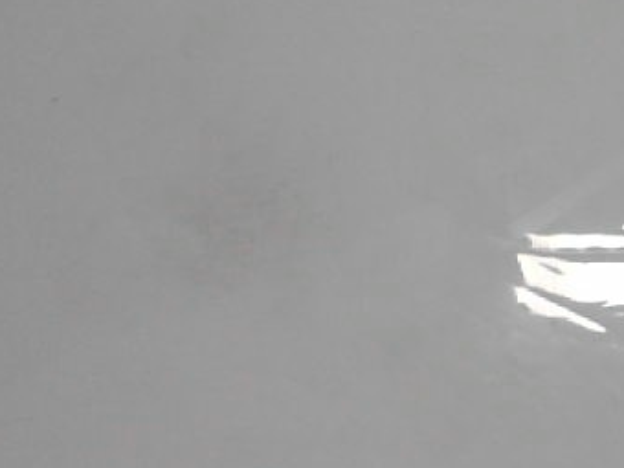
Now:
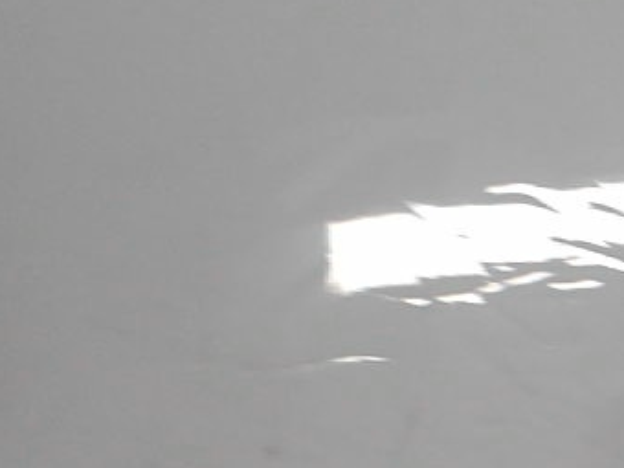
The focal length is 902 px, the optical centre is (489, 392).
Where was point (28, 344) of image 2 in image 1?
[354, 203]
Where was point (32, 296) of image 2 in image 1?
[362, 162]
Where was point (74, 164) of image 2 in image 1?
[412, 52]
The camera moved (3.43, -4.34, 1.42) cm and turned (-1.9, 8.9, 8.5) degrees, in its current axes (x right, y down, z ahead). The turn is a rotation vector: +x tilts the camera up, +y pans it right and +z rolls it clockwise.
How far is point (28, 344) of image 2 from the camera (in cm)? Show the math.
In image 1: (354, 203)
Lens distortion: small
Without the rotation = (354, 203) rotated by (1.9, -8.9, -8.5) degrees = (175, 197)
Parallax in x = 175 - 28 = 147 px
Pixels from centre = 175 - 489 = -314 px
Depth = (focal length · move right - pixels from centre · move ahead) / parallax = (902 · 3.43 - (-314) · 1.42) / 147 = (3093.86 - (-445.88)) / 147 = 3539.74 / 147 = 24.1 cm
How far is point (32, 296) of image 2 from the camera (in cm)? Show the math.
In image 1: (362, 162)
Lens distortion: small
Without the rotation = (362, 162) rotated by (1.9, -8.9, -8.5) degrees = (176, 154)
Parallax in x = 176 - 32 = 144 px
Pixels from centre = 176 - 489 = -313 px
Depth = (focal length · move right - pixels from centre · move ahead) / parallax = (902 · 3.43 - (-313) · 1.42) / 144 = (3093.86 - (-444.46)) / 144 = 3538.32 / 144 = 24.6 cm
